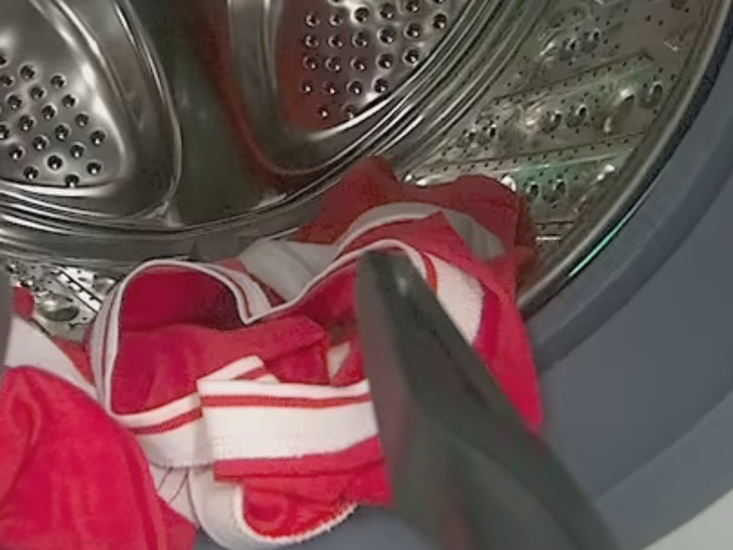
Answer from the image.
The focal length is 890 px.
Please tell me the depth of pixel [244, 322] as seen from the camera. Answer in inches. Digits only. 11.8
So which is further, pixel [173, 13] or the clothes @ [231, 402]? pixel [173, 13]
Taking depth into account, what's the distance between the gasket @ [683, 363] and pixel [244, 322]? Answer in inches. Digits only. 5.3
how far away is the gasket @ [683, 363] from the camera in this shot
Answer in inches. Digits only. 9.4
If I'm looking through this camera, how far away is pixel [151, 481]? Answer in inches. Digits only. 9.8
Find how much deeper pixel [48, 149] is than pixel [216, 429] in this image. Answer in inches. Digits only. 10.7
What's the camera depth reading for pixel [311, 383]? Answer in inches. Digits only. 10.5
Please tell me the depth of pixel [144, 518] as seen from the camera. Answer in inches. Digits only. 9.5
